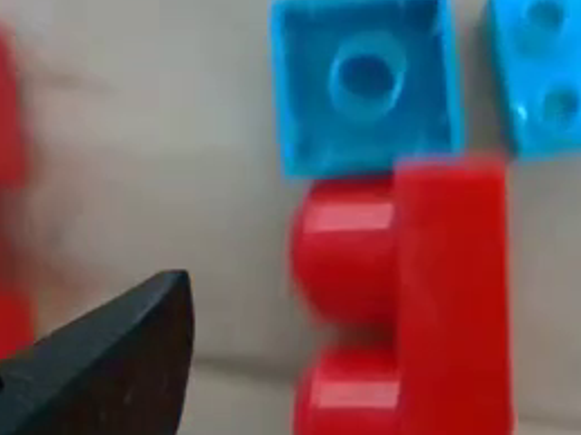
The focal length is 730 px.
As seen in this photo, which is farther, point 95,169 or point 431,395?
point 95,169

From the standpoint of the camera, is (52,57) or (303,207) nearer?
(303,207)

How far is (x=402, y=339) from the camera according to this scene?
119mm

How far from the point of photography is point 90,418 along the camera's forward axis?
0.08 meters

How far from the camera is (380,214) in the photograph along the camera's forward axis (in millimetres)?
126

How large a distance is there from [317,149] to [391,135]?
14 millimetres

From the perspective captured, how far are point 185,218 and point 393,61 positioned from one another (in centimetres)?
5.7

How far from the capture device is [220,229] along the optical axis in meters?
0.16

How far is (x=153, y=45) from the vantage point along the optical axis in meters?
0.16

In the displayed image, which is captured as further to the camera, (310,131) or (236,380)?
(236,380)

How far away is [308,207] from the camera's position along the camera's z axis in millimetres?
133

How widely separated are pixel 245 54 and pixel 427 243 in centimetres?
6.2

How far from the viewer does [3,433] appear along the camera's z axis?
0.07 m

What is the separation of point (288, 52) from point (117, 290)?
0.209 feet

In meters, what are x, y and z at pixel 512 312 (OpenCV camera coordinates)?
(0.046, 0.020, 0.147)

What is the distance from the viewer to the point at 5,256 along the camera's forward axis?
0.536 feet

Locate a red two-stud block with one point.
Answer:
[409, 344]

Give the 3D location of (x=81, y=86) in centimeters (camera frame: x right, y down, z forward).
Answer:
(-4.4, -2.8, 16.0)
